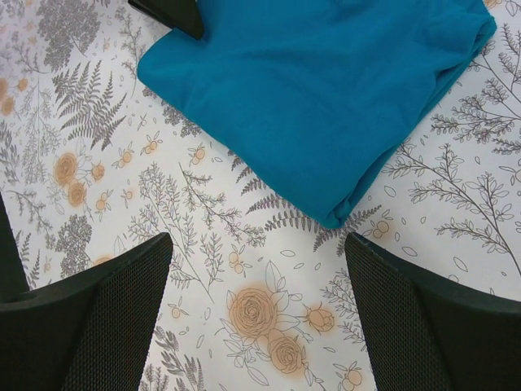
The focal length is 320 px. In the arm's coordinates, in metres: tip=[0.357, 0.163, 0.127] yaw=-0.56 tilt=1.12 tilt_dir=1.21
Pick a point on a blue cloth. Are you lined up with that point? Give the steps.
Blue cloth: at (315, 87)
Where the gripper would land if it went straight down: (313, 251)
Gap right in the image ~ 0.011 m
Gap up in the image ~ 0.125 m
Image right, in the arm's axes = (cos(yaw), sin(yaw)) = (cos(-0.56), sin(-0.56)) = (0.847, -0.531)
Image up, in the arm's axes = (-sin(yaw), cos(yaw)) = (0.531, 0.847)
Move = gap right * image right + gap up * image up = 0.011 * (0.847, -0.531) + 0.125 * (0.531, 0.847) = (0.076, 0.100) m
New position = tip + move = (0.357, 0.163) + (0.076, 0.100) = (0.433, 0.263) m
Distance to move = sqrt(0.076**2 + 0.100**2) = 0.126 m
Lined up (within 0.02 m)? 0.126 >= 0.02, so no
